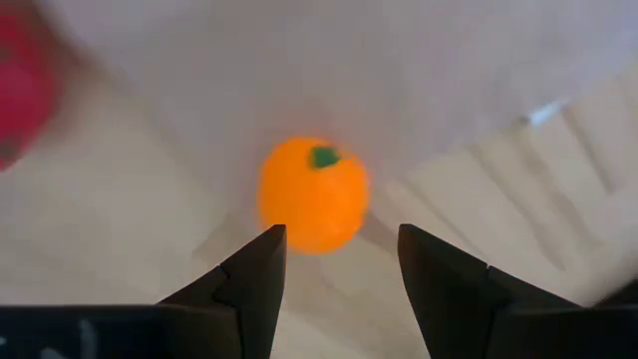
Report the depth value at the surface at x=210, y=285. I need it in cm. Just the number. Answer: 6.4
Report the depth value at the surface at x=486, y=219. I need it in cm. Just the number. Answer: 21.7
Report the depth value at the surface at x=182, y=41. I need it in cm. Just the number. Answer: 13.6
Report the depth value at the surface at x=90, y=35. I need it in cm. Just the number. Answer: 12.7
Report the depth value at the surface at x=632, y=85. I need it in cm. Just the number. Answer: 19.0
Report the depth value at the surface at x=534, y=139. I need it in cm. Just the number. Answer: 19.5
